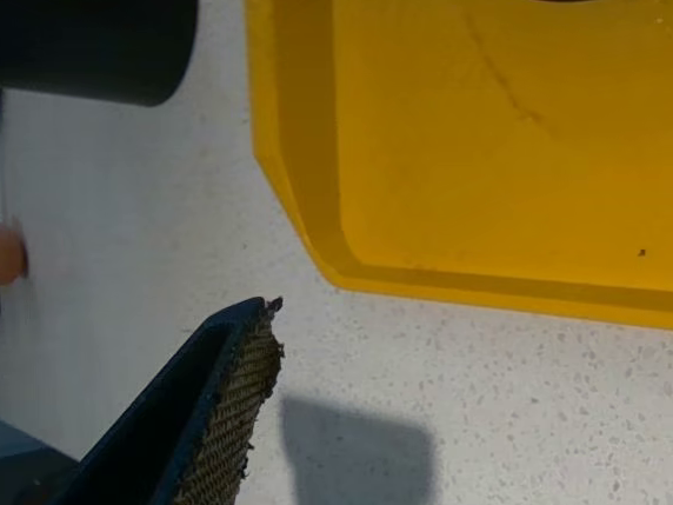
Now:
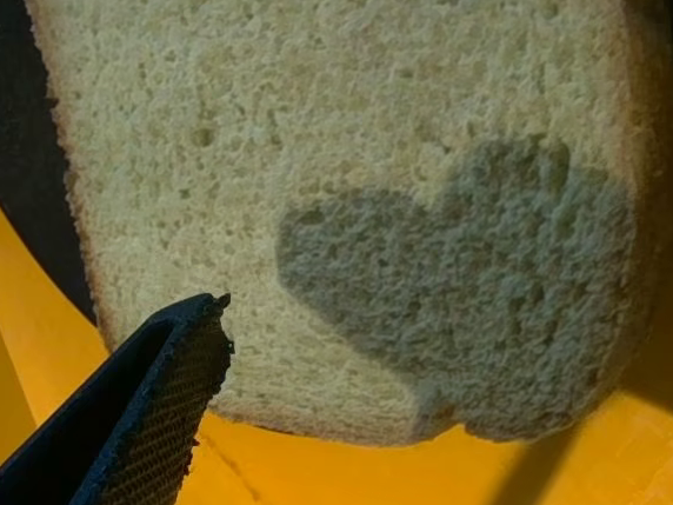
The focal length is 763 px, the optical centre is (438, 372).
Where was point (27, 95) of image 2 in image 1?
out of view
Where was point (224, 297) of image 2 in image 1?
out of view
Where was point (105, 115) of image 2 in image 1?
out of view
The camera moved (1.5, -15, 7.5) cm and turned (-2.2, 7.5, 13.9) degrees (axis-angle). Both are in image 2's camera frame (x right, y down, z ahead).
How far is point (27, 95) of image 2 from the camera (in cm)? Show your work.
Same point in image 1: out of view, so can't triangulate
Depth ≈ 17.8 cm
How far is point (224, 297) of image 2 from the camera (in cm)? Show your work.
Same point in image 1: out of view, so can't triangulate
Depth ≈ 14.4 cm
